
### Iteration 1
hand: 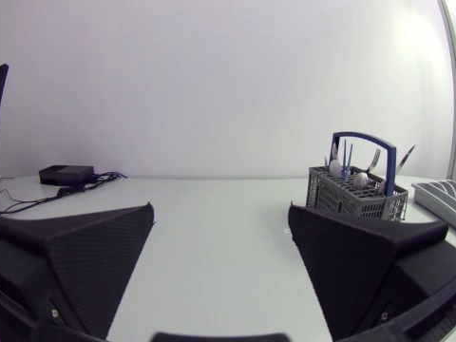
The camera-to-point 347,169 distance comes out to 42.1 cm.
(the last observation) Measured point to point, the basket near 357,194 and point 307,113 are 50.8 cm apart.

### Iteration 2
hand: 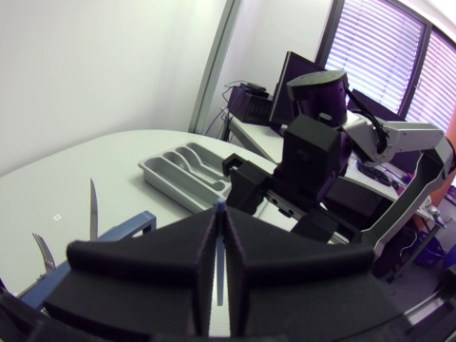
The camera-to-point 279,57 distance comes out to 186.2 cm.
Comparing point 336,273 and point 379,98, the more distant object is point 379,98.
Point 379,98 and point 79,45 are 259.4 cm apart.

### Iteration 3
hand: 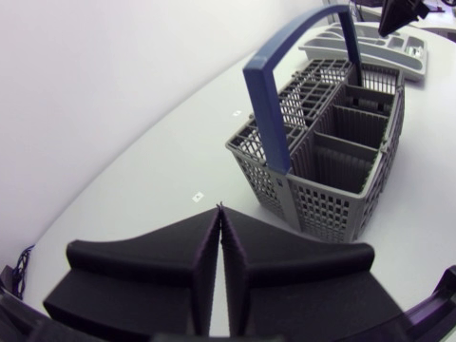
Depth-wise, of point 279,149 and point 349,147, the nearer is point 279,149.
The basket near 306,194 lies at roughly 17.7 cm from the camera.
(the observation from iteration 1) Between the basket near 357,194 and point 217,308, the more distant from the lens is the basket near 357,194.
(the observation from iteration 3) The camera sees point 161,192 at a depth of 40.6 cm.
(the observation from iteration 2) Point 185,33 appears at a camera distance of 92.0 cm.
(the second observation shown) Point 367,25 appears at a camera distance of 153.5 cm.
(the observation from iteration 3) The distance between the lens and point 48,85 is 39.4 cm.
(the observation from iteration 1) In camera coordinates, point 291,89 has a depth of 74.1 cm.
